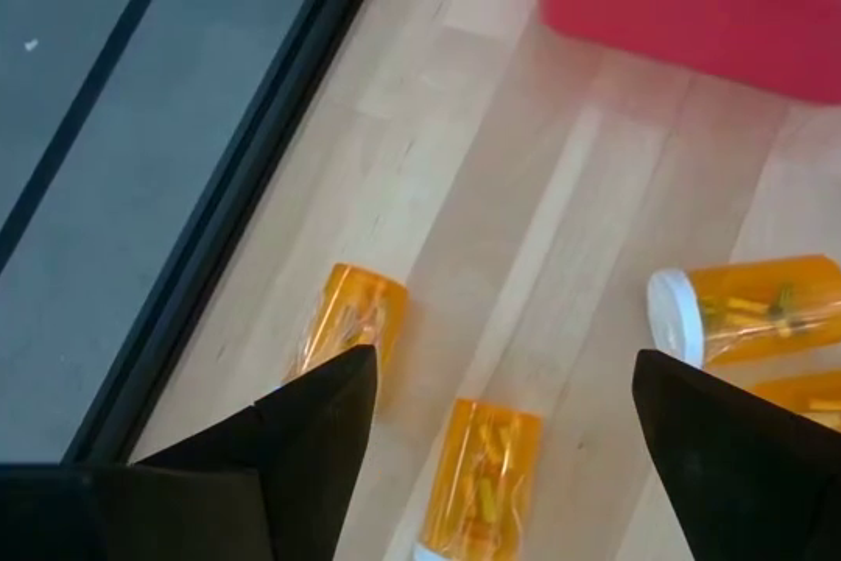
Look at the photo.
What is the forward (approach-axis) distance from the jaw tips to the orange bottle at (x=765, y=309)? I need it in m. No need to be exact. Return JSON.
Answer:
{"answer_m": 0.09}
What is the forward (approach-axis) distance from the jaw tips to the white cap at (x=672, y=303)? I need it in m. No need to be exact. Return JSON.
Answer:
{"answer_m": 0.09}
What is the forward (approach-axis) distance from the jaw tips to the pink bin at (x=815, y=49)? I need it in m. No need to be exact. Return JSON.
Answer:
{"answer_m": 0.13}
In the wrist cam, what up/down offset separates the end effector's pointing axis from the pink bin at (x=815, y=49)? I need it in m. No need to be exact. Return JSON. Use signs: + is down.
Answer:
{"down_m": -0.08}
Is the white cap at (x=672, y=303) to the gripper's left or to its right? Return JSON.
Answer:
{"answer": "right"}
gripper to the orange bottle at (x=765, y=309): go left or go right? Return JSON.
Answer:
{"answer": "right"}
